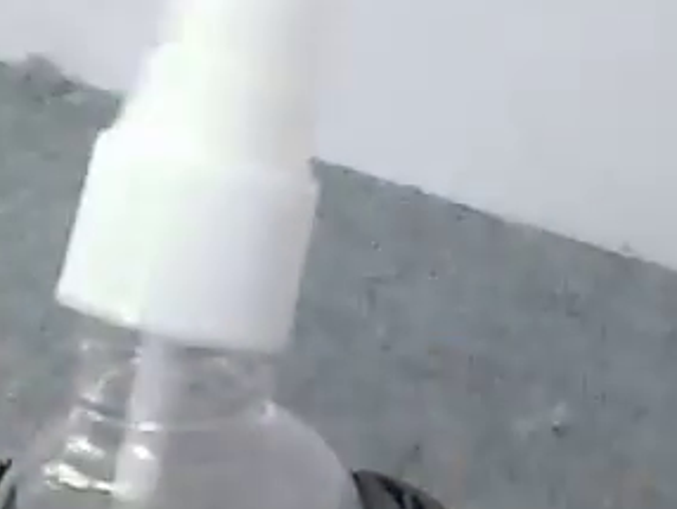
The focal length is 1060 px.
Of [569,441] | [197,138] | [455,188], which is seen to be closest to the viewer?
[197,138]

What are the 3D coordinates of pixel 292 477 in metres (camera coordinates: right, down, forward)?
(-0.005, 0.024, 0.116)

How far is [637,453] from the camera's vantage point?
1.569 feet

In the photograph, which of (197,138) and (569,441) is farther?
(569,441)

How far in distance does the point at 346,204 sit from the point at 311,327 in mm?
115

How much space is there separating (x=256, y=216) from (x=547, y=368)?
0.420 meters

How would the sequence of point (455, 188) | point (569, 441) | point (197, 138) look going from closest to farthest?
point (197, 138), point (569, 441), point (455, 188)

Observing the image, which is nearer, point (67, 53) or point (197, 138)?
point (197, 138)

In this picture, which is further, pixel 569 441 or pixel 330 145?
pixel 330 145

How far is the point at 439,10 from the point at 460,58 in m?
0.029

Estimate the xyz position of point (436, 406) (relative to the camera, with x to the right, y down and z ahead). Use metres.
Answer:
(0.044, 0.069, 0.490)

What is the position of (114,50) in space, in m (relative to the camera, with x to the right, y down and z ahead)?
(-0.149, -0.136, 0.702)

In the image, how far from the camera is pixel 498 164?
24.58 inches

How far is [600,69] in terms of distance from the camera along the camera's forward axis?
1.889 ft

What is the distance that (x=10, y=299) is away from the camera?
0.514m

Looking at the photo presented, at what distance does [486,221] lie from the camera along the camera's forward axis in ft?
2.009

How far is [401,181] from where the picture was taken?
25.70 inches

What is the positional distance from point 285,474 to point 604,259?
0.498m

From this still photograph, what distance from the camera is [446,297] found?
552mm

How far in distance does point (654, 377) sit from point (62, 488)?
44.1 cm

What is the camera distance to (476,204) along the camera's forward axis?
2.100 ft

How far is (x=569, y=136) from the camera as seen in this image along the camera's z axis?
1.968ft

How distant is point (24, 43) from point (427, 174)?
0.984ft
